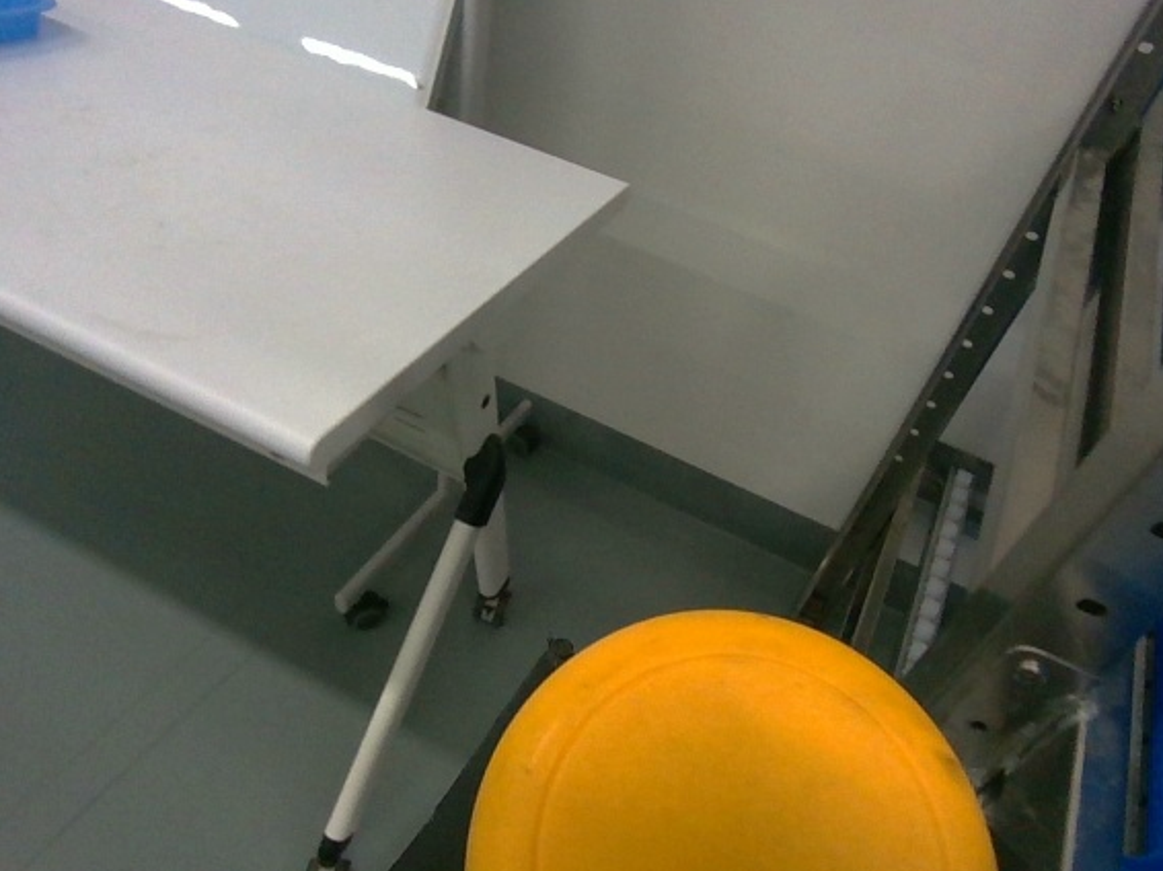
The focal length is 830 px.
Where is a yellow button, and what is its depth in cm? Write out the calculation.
Position in the image: (734, 793)
Endpoints: (479, 788), (970, 788)
Size in pixels = 970 - 479 = 491 px
Physical size ≈ 3.9 cm
Depth = focal length · physical size / size in pixels = 830 · 3.9 / 491 = 6.6 cm
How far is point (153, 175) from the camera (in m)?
0.698
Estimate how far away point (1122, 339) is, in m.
0.572
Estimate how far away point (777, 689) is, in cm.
6.5
